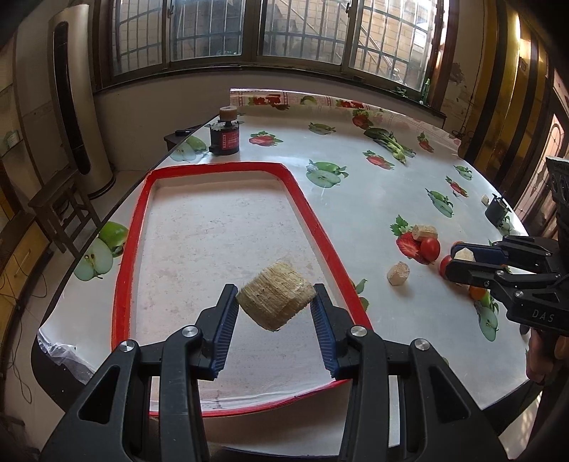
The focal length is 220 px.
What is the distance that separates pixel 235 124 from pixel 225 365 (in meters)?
0.393

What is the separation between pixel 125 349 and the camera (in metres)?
0.061

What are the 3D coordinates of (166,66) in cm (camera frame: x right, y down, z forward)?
(-79.4, -123.3, 112.8)

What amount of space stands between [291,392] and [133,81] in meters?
1.938

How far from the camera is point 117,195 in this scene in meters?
1.465

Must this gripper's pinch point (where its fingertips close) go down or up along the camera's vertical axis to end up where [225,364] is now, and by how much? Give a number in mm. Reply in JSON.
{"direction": "down", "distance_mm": 71}

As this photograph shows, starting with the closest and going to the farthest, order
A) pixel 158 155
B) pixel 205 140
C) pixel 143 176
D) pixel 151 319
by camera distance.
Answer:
pixel 151 319 → pixel 143 176 → pixel 205 140 → pixel 158 155

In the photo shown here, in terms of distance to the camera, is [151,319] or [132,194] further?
[132,194]

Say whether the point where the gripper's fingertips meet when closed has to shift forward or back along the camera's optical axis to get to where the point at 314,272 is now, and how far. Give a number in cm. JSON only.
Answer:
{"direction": "forward", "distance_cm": 9.7}

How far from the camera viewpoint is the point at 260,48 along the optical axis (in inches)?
42.56

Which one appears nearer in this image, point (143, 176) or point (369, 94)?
point (143, 176)

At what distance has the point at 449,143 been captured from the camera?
595 millimetres

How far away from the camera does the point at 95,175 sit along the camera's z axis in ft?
4.436

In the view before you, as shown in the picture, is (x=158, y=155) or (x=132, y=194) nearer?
(x=132, y=194)

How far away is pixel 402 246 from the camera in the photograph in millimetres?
267

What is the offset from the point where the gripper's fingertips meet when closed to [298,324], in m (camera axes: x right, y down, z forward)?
(0.023, 0.047, 0.053)

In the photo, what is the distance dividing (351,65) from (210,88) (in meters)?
0.957

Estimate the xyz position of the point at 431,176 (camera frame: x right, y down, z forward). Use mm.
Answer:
(415, -149, 449)

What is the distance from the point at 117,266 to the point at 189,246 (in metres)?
0.092

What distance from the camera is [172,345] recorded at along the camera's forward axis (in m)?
0.068

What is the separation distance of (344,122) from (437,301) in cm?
59.2

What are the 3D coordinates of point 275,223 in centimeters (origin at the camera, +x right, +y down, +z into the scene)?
(0.3, -1.2, 27.2)

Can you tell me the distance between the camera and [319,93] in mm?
1149

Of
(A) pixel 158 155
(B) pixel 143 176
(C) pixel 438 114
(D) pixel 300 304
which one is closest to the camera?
(D) pixel 300 304

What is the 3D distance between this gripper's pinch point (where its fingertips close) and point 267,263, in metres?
0.097

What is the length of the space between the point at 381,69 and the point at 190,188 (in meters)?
1.638

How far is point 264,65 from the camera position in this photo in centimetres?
109.5
